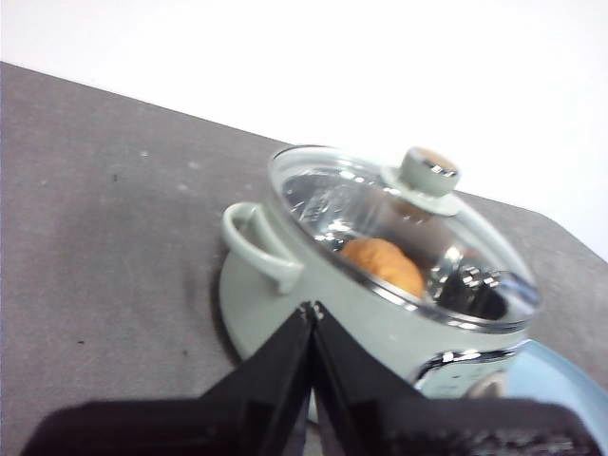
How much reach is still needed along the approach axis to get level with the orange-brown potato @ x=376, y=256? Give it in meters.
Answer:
Approx. 0.216 m
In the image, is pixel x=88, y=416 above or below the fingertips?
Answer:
Below
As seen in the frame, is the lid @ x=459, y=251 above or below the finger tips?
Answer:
Above
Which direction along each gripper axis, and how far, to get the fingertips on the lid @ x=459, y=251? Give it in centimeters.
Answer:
14.4 cm to the right, 9.5 cm down, 27.0 cm forward
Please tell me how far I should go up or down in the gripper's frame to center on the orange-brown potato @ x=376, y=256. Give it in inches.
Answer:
3.0 in down
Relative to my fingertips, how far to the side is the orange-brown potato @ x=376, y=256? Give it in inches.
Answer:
2.2 in to the right
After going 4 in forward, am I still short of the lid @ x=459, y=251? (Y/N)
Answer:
Y
